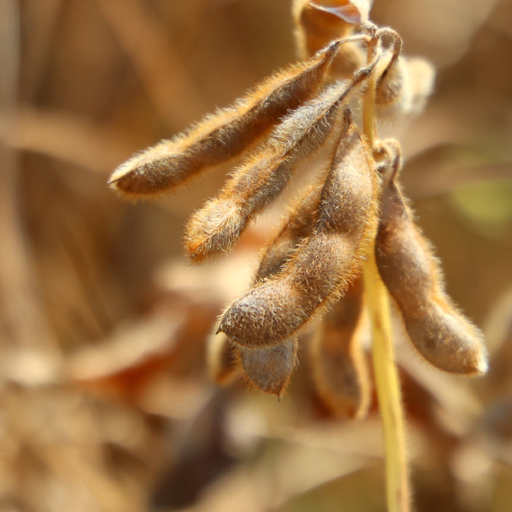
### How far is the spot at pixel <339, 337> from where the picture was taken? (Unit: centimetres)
19.2 cm

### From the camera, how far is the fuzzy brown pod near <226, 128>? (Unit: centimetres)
17.5 cm

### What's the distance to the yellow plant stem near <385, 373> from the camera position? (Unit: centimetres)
17.9 cm

